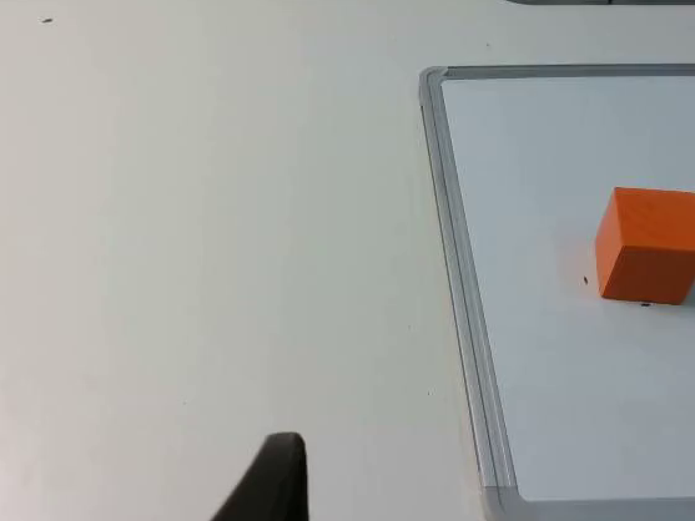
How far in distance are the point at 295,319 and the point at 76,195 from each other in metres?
0.192

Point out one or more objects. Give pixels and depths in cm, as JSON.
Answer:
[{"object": "orange wooden cube", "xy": [650, 244], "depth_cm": 43.7}]

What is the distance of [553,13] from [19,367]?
547 mm

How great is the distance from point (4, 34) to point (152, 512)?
474mm

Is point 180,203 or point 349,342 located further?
point 180,203

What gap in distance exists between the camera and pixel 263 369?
447 millimetres

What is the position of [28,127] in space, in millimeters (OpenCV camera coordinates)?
(-244, -101, 588)

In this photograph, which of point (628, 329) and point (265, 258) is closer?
point (628, 329)

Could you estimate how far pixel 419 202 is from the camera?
1.780 ft

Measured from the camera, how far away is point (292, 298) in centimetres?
48.3

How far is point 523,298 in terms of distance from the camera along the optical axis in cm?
47.9

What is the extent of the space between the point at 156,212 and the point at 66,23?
262 millimetres

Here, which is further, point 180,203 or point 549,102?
point 549,102

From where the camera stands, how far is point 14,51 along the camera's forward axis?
65.4 centimetres

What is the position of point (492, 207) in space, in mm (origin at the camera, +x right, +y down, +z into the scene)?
(100, -37, 533)

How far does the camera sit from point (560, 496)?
396 millimetres

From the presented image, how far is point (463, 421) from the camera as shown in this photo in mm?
426

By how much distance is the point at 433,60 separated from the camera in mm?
660
